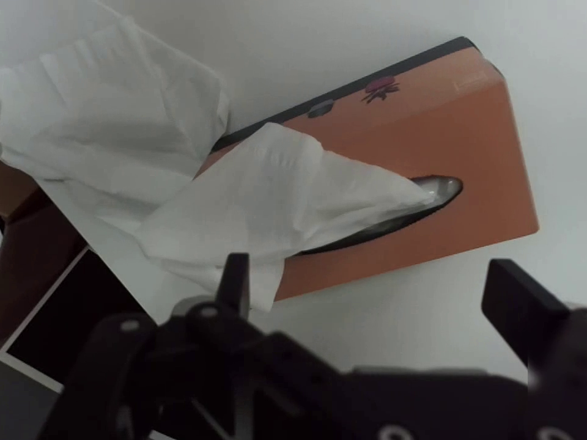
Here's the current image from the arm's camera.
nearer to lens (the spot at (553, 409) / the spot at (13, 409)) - the spot at (553, 409)
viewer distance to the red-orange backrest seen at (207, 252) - no red-orange backrest visible
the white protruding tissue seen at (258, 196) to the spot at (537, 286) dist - 18.5 cm
